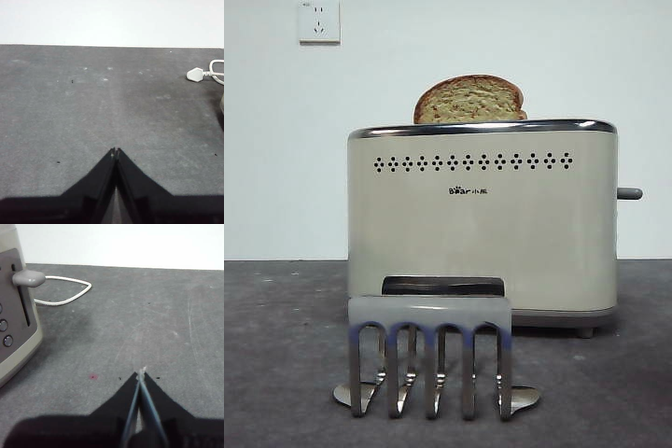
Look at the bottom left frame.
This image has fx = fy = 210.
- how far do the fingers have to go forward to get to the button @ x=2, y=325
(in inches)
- 4.0 in
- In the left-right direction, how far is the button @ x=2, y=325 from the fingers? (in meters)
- left by 0.152 m
